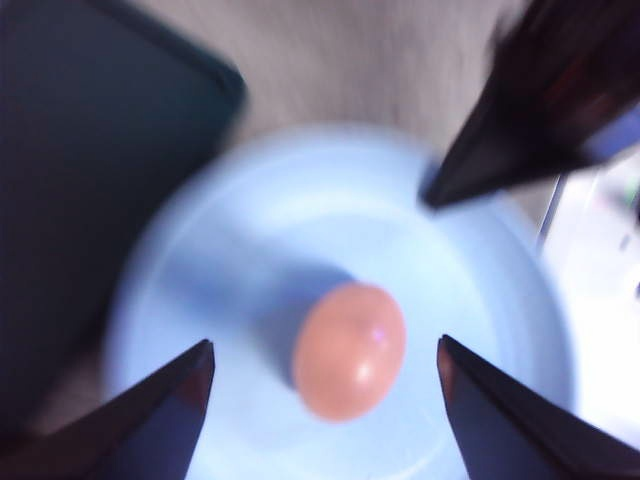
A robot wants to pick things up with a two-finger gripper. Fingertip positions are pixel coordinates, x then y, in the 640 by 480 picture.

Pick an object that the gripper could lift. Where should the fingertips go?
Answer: [[287, 312], [406, 386]]

